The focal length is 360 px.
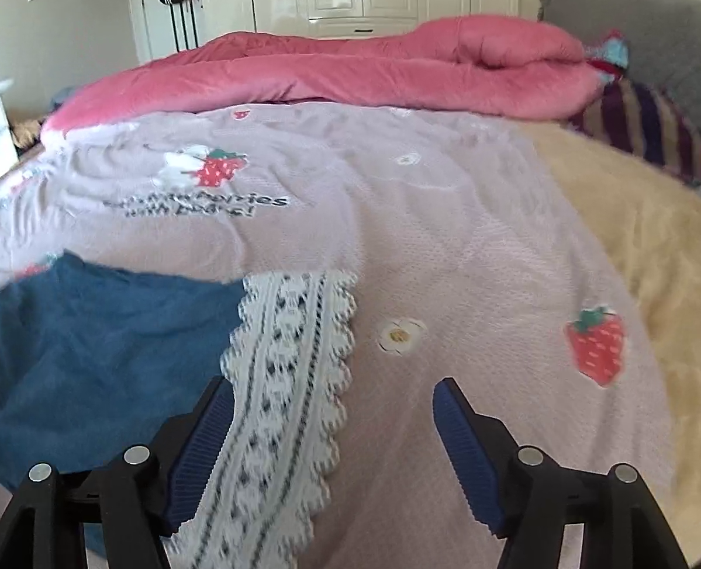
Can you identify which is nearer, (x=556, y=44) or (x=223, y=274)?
(x=223, y=274)

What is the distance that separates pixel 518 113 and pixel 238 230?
0.690 meters

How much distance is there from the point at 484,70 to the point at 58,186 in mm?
951

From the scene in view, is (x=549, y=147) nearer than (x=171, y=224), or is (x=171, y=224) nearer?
(x=171, y=224)

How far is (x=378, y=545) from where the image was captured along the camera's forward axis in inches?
5.29

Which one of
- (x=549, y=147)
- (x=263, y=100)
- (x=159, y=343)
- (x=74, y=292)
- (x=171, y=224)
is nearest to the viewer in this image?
(x=159, y=343)

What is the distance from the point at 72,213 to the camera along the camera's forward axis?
15.57 inches

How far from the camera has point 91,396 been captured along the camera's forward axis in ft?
0.564

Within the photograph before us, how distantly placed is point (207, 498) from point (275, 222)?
0.843ft

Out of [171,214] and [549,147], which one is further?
[549,147]

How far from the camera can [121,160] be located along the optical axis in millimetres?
515

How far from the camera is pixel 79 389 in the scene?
176 mm

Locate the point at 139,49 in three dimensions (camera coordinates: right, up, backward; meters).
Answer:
(-2.041, 2.359, -2.511)

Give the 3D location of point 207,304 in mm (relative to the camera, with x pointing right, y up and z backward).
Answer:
(-90, -12, -213)

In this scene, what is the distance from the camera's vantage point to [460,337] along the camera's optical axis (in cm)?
21.7

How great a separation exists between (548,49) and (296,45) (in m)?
1.008

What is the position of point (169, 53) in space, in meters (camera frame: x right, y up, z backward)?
(-1.719, 2.270, -2.614)

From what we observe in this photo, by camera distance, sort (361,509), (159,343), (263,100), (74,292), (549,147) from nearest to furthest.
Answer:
(361,509) < (159,343) < (74,292) < (549,147) < (263,100)

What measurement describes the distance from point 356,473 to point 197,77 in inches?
33.32

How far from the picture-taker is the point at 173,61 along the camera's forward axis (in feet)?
3.491

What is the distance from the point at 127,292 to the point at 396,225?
23.1 cm

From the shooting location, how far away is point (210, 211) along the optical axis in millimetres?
362

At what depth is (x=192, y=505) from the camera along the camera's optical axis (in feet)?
0.219
